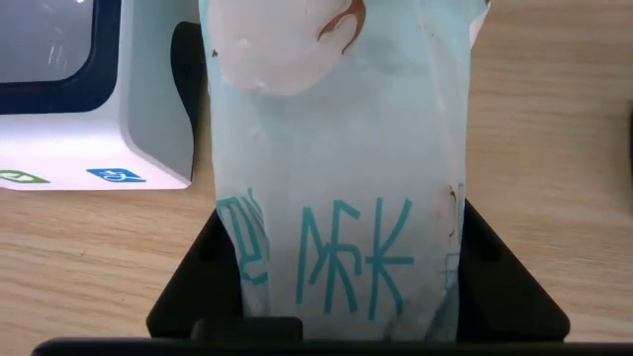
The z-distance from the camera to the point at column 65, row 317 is 15.5 cm.
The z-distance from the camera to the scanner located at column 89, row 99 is 10.8 cm.
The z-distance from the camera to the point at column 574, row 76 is 16.0 cm.
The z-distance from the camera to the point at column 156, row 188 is 15.3 cm.
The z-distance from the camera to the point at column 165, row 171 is 13.3 cm.
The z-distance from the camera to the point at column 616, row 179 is 14.9 cm.
